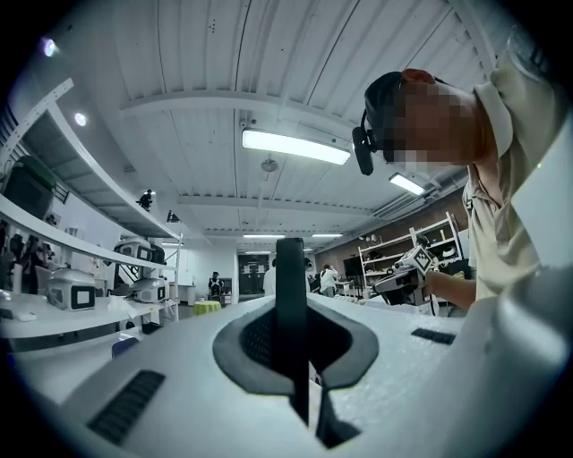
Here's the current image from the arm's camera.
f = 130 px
Operator: Compute the depth difference, the spot at [205, 205] minus the spot at [295, 168].
Robot: 36 centimetres
Operator: The spot at [209, 124] — depth?
Robot: 120 centimetres
Operator: Depth to the spot at [218, 254], please.
Robot: 475 centimetres
Operator: Let me know the depth of the spot at [367, 277].
Robot: 417 centimetres
